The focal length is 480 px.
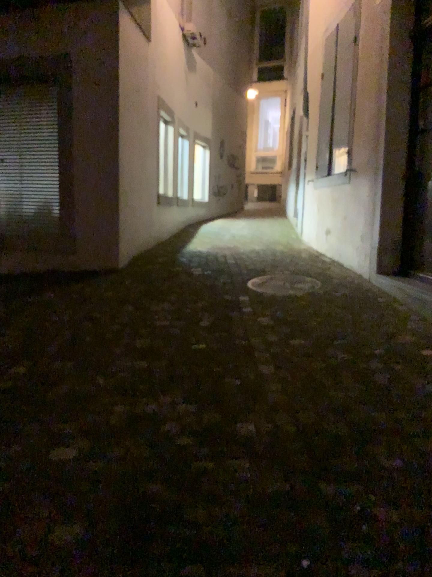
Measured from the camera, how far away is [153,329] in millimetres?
3418

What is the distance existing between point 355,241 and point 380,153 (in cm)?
92

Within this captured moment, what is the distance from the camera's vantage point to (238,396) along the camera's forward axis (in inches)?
96.2

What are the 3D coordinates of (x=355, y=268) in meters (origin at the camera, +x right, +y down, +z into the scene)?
(1.45, -0.14, 4.97)

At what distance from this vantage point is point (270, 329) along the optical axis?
338cm

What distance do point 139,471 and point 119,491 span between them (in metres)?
0.13

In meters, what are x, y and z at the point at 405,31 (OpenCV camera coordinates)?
(1.65, -2.18, 4.20)

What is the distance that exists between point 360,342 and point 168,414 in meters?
1.45

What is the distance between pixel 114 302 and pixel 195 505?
2.59 meters

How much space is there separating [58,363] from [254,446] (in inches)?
54.7

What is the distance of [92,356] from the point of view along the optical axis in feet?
9.69

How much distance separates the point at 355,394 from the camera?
2.44 meters

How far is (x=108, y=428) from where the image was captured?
2.13 metres

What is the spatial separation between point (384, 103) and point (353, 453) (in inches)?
138

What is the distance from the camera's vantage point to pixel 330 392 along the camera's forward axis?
8.12ft

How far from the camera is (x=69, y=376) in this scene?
2.66 m

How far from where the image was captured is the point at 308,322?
11.5 ft

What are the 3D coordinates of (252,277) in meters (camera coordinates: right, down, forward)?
(0.37, -0.05, 4.82)
